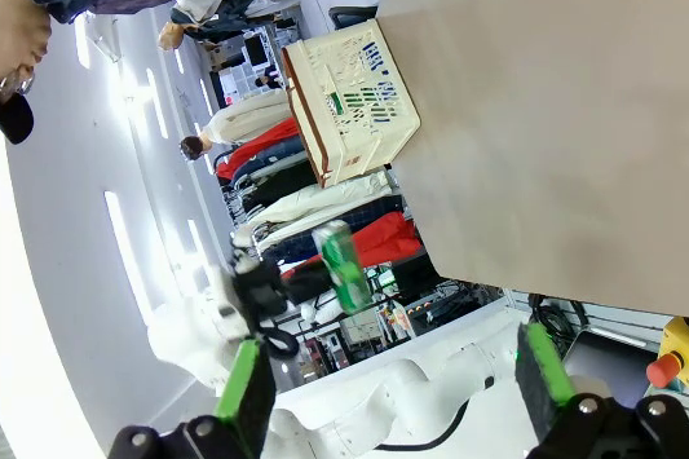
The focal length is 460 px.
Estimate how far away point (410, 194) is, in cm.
120.6
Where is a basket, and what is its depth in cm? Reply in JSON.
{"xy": [354, 98], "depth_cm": 88.3}
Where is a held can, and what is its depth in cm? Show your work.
Location: (341, 266)
Endpoints: (327, 224), (361, 309)
Size in pixels = √((361 - 327)² + (309 - 224)²) = 92 px
True size ≈ 13.6 cm
Distance = focal length × true size / size in pixels = 460 × 13.6 / 92 = 68.0 cm
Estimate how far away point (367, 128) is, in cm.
88.6
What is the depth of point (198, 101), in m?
5.53
